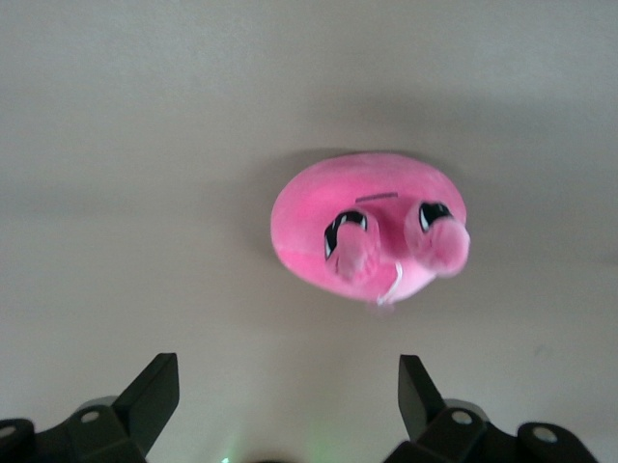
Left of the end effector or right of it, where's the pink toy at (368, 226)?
Going by the photo, right.
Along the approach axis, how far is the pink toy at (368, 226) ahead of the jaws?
Something like 109 millimeters.
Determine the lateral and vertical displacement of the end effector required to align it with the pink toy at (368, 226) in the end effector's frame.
It's 50 millimeters to the right and 60 millimeters up in the gripper's frame.
